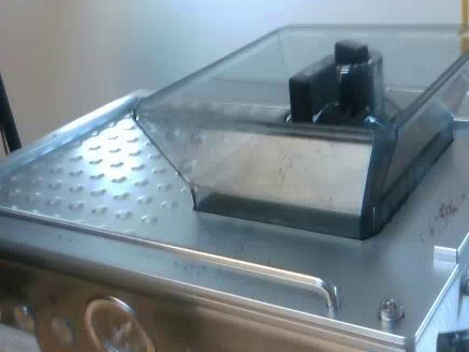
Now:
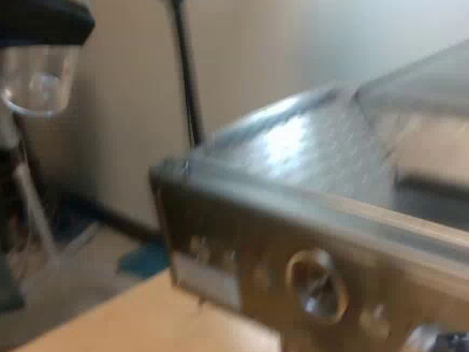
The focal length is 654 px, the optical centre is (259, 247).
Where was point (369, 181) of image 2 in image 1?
[168, 206]
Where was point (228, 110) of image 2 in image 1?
[54, 124]
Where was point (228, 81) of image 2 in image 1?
[49, 93]
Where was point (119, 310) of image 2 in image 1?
out of view
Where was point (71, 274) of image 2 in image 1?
out of view
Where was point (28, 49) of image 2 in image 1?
out of view
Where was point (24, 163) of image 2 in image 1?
out of view
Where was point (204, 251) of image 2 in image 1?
out of view
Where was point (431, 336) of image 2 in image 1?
out of view
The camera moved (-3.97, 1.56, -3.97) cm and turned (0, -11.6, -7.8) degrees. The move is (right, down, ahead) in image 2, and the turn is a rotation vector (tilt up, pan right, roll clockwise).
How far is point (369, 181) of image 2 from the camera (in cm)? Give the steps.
Match in image 1: (168, 206)
Lens distortion: small
With the camera's turn undone = (168, 206) rotated by (0, 11.6, 7.8) degrees = (307, 203)
Parallax in x = 307 − 369 = -62 px
Pixels from centre = 307 − 259 = 48 px
Depth = (focal length × move right − pixels from centre × move ahead) / parallax = (654 × (-3.97) − 48 × (-3.97)) / (-62) = (-2596.38 − (-190.56)) / (-62) = -2405.82 / (-62) = 38.8 cm
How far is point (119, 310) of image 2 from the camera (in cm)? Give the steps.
Match in image 1: out of view, so can't triangulate
Depth by eye ≈ 88.5 cm
